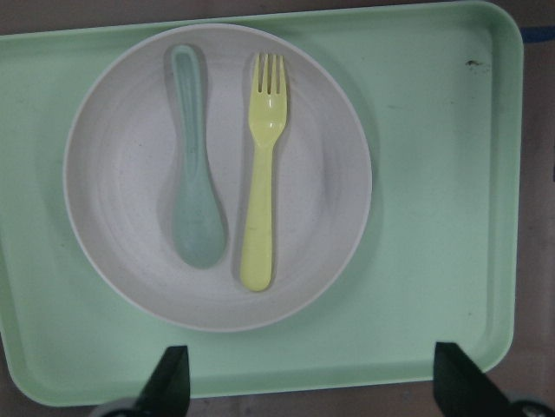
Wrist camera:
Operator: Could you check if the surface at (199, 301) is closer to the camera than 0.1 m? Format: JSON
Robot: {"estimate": false}
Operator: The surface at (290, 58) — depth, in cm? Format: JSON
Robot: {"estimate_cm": 25.6}
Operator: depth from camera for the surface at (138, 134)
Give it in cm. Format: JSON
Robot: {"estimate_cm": 27.7}
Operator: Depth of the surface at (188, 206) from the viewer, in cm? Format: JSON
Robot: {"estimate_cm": 28.3}
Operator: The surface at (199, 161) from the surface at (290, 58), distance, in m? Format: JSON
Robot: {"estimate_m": 0.090}
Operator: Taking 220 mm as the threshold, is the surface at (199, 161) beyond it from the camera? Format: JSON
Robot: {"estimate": true}
